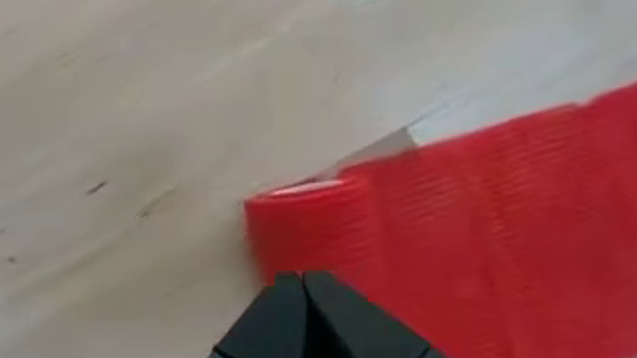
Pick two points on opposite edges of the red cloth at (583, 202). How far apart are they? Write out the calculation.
Actual span ≈ 9.9 cm
Endpoints: (554, 110), (632, 357)
Span in pixels = √((632 - 554)² + (357 - 110)²) = 259 px
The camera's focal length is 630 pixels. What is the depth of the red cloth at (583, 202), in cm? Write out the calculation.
Distance from the camera = focal length × actual span / span in pixels = 630 × 9.9 / 259 = 24.1 cm
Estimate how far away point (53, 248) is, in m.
0.205
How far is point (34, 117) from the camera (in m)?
0.205
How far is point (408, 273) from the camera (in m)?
0.224
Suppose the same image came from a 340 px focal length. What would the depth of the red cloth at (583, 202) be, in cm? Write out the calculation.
Distance from the camera = focal length × actual span / span in pixels = 340 × 9.9 / 259 = 13.0 cm
